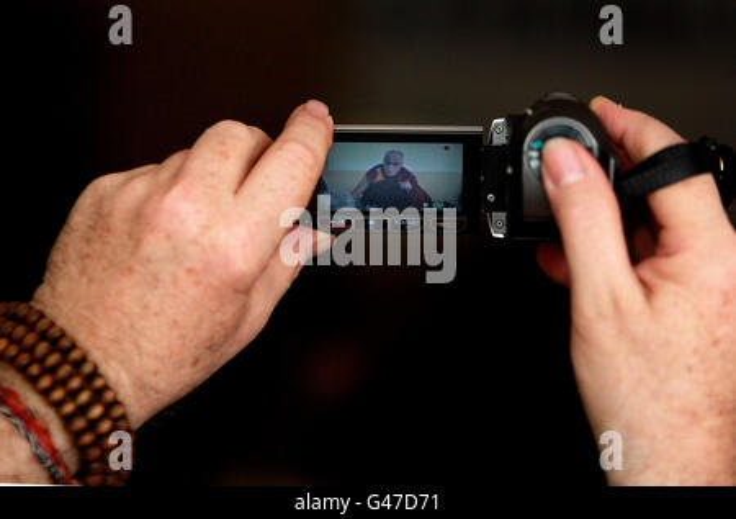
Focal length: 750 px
the camera body at x=458, y=172 longest visible dimension ... 12.7 cm
